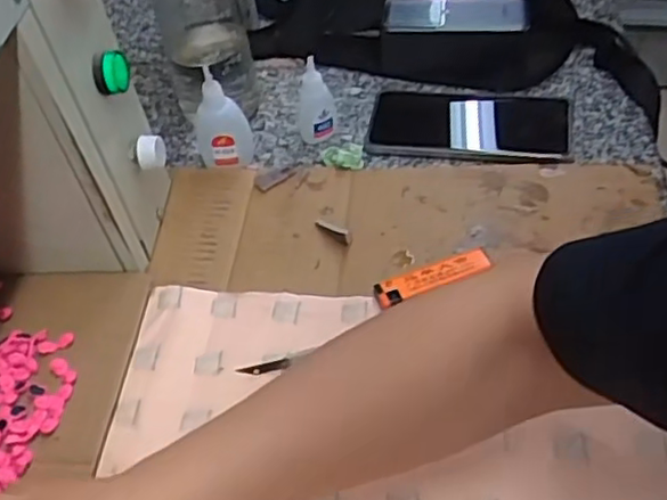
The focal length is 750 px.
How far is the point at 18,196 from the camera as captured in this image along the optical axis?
48.2cm

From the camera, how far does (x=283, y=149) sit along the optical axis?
0.627 metres

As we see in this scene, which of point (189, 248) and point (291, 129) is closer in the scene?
point (189, 248)

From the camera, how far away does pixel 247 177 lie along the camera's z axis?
1.968 feet

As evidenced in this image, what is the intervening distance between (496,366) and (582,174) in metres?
0.252

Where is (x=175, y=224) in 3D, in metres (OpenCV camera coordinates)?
(-0.122, -0.019, 0.571)

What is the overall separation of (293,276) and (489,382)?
204mm

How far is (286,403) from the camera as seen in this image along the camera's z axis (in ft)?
1.187

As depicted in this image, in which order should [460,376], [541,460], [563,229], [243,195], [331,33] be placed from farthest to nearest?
[331,33], [243,195], [563,229], [541,460], [460,376]

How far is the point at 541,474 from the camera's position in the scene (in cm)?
41.6

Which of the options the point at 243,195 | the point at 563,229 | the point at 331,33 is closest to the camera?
the point at 563,229

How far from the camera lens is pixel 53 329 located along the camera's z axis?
0.497 meters

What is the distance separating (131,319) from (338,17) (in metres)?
0.361

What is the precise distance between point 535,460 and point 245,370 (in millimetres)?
178

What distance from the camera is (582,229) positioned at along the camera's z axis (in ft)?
1.719

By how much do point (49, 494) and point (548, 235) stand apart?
355 millimetres

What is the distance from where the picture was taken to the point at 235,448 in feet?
1.158

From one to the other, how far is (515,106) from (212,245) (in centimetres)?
27.5

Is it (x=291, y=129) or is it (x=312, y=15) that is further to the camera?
(x=312, y=15)

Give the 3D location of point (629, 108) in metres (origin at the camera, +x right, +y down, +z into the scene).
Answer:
(0.237, -0.113, 0.604)

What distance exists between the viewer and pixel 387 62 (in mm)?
652

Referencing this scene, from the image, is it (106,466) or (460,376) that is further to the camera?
(106,466)

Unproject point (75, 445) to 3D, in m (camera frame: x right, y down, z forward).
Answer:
(-0.155, 0.118, 0.445)
